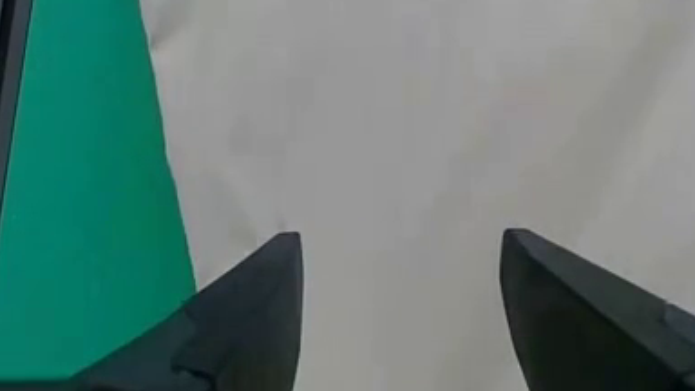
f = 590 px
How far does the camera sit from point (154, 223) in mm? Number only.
270
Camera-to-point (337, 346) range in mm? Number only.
273
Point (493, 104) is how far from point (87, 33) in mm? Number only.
194
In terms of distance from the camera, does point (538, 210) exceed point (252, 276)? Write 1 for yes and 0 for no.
1
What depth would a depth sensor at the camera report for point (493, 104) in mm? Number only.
284
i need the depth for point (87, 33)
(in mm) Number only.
270
